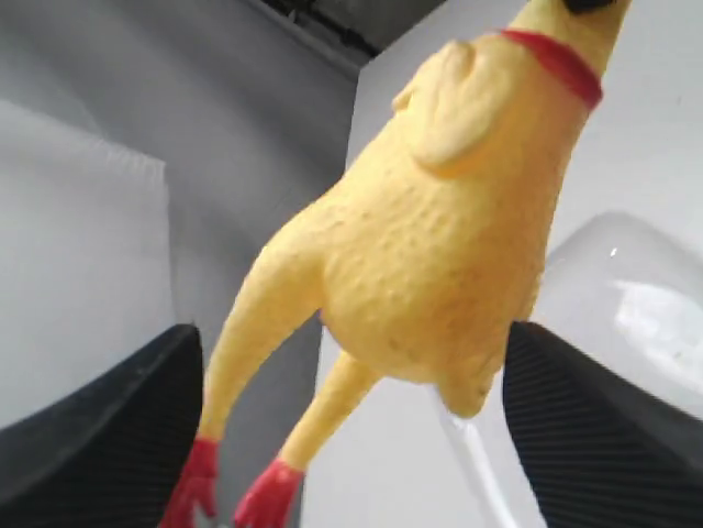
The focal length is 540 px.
Which is closer to the camera if you compare pixel (448, 421) and pixel (120, 267)?
Answer:
Pixel (448, 421).
Which is more close to camera, pixel (138, 408) or pixel (604, 198)?
Answer:
Pixel (138, 408).
which one is more distant pixel (193, 246) or pixel (702, 226)
Answer:
Pixel (193, 246).
Using depth, how far is pixel (120, 267) from pixel (702, 226)? In centimetres, please.
Answer:
62.2 cm.
How far does the camera sit from pixel (296, 92)? In centimetres, please.
Answer:
94.2 cm.
